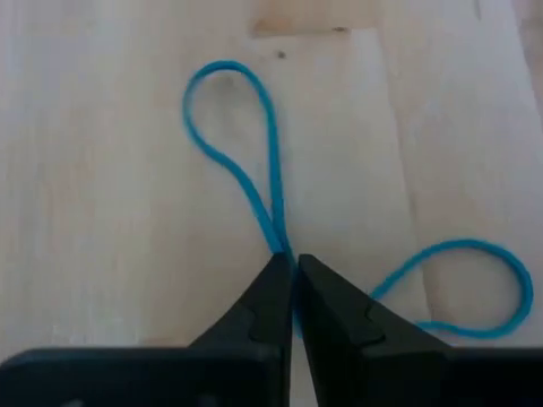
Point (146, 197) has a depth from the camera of 10.8 cm.
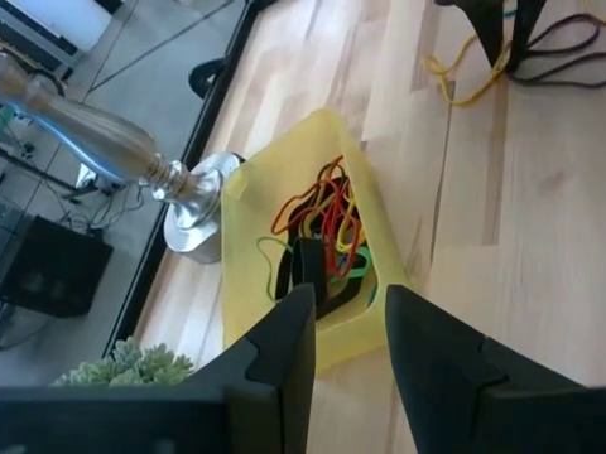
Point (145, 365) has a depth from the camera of 27.3 cm.
